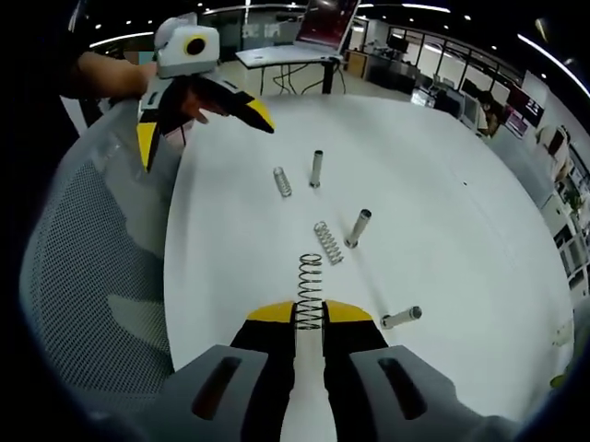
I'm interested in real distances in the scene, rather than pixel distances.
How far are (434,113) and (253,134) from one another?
2.919 ft

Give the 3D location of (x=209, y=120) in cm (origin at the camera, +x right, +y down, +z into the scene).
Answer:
(-24.2, -25.2, 42.1)

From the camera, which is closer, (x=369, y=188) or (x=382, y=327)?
(x=382, y=327)

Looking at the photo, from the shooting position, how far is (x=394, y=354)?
0.172 ft

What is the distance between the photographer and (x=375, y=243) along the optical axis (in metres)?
0.236

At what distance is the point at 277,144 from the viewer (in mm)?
354

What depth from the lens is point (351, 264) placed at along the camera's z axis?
8.52 inches

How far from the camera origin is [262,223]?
242 mm

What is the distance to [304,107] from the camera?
1.598ft

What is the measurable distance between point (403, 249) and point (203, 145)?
40.4cm

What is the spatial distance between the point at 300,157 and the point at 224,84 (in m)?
0.183

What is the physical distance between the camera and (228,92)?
18.1cm

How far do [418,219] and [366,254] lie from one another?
117 millimetres

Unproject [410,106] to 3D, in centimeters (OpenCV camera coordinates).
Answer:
(48.1, -49.4, 67.2)

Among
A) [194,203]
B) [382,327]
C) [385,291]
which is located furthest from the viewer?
[194,203]

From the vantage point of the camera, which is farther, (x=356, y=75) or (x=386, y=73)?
(x=356, y=75)

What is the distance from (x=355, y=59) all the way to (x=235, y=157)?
5183mm

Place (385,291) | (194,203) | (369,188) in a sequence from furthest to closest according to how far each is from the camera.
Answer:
(369,188) > (194,203) > (385,291)

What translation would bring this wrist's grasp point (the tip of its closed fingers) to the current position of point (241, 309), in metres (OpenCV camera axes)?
(-0.067, 0.033, 0.050)

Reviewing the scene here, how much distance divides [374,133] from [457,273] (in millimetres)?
363

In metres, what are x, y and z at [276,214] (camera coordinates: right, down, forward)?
(-0.035, -0.004, 0.252)

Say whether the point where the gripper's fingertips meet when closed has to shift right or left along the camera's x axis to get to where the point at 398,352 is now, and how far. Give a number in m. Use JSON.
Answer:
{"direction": "right", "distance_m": 0.032}

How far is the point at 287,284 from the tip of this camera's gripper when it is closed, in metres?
0.075

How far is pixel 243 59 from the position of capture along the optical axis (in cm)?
38.0

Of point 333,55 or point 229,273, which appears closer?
point 229,273

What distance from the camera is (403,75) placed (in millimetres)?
3355

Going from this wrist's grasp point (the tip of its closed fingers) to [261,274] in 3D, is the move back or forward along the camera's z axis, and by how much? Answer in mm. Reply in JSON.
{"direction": "forward", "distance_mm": 75}
